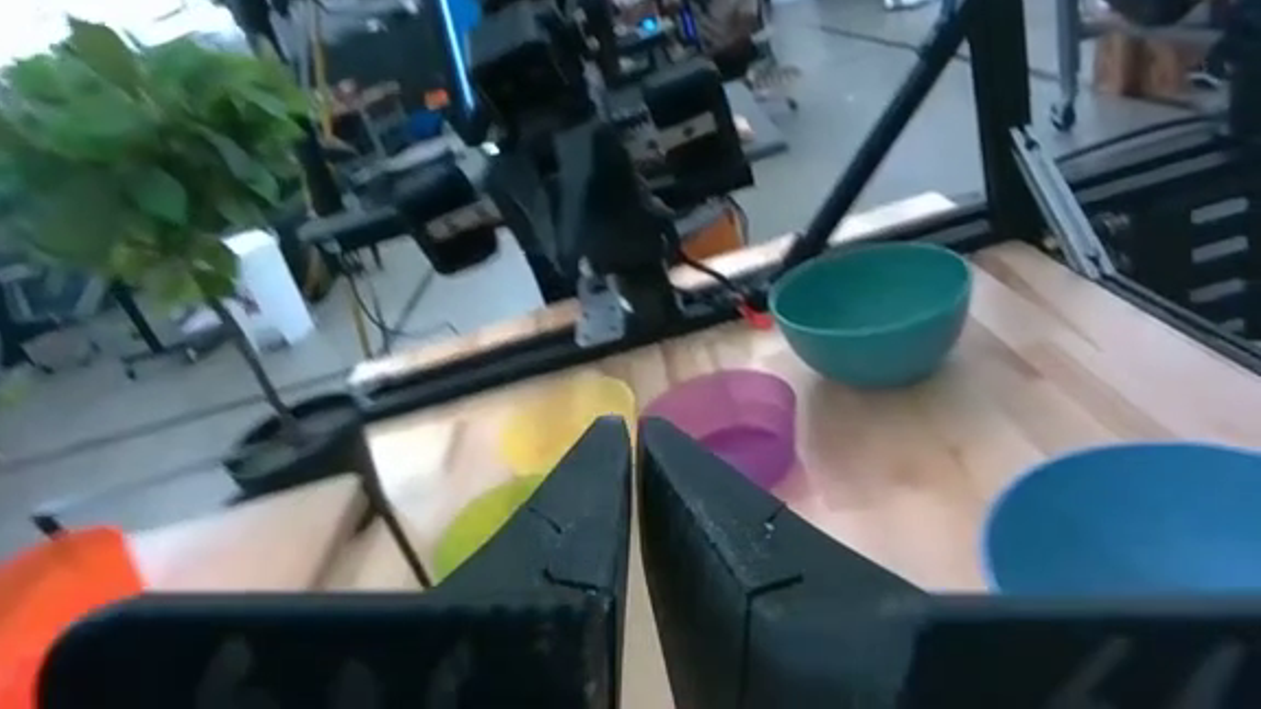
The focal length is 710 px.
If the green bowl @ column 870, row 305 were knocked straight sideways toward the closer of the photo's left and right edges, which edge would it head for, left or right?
Right.
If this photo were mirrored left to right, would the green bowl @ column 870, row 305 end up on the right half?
No.
